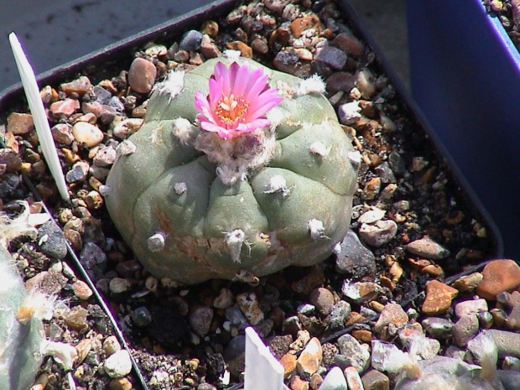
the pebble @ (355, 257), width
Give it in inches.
Around 0.4 inches
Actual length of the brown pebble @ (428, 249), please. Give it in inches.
Around 0.4 inches
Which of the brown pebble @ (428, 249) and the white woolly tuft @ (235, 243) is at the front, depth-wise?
The white woolly tuft
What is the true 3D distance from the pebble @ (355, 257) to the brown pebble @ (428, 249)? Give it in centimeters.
Around 1.9 centimeters
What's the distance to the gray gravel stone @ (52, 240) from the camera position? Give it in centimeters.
Around 26.8 centimeters
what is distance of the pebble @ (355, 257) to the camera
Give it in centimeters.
Around 28.5 centimeters
